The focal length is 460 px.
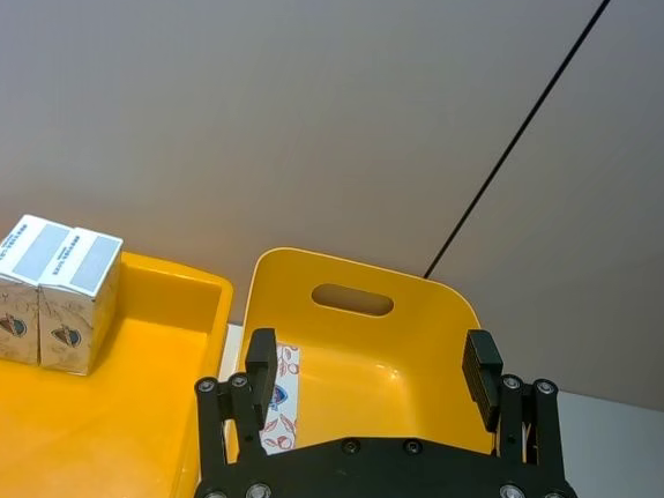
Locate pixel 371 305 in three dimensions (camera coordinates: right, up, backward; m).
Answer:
(0.039, -0.056, -0.446)

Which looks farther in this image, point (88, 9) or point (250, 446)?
point (88, 9)

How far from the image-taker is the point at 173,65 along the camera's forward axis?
0.296m

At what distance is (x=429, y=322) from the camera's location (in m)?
0.441

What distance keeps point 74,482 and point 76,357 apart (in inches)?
3.43

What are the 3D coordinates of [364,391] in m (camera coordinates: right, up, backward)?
(0.033, -0.142, -0.452)

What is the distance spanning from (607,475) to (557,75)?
43.4 cm

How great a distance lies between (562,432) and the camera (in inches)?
19.76

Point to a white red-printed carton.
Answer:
[277, 399]

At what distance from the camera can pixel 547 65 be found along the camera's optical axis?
295mm

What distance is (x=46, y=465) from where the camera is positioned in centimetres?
31.5

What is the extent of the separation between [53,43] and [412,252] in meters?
0.302

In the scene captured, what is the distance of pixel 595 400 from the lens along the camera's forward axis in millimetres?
553

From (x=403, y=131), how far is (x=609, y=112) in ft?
0.477

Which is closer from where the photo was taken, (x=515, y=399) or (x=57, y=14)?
(x=515, y=399)

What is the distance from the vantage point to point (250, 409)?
0.140m

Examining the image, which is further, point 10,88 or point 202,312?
point 202,312

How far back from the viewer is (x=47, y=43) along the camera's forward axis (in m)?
0.287
